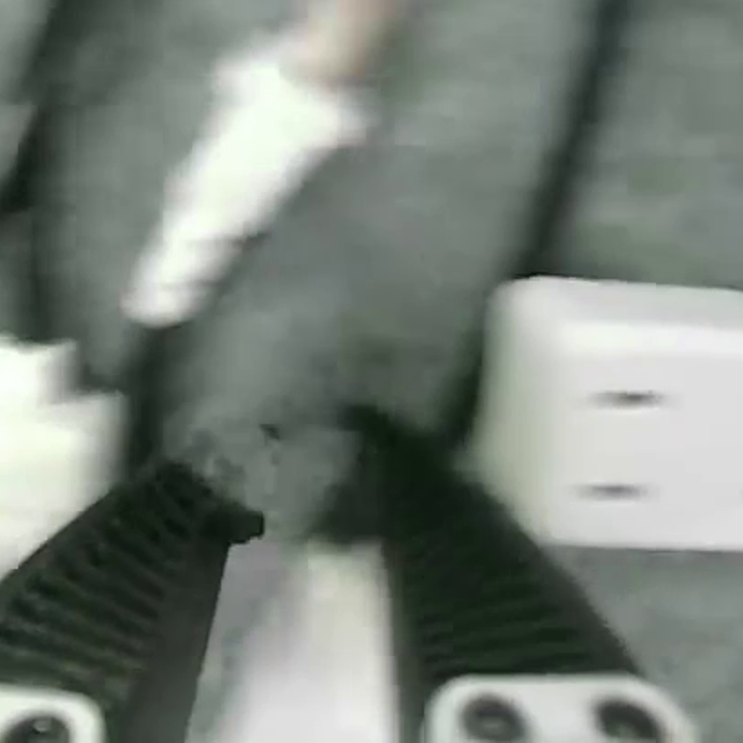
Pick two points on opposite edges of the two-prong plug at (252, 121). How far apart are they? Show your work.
Actual size ≈ 1.7 cm
Endpoints: (212, 82), (310, 176)
Size in pixels = √((310 - 212)² + (176 - 82)²) = 136 px
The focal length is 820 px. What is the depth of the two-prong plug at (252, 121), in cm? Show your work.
Depth = focal length · actual size / size in pixels = 820 · 1.7 / 136 = 10.2 cm
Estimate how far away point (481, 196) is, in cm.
10.5
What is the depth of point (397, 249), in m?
0.107
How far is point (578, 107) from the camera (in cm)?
10.1
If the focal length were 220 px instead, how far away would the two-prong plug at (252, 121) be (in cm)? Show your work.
Depth = focal length · actual size / size in pixels = 220 · 1.7 / 136 = 2.8 cm
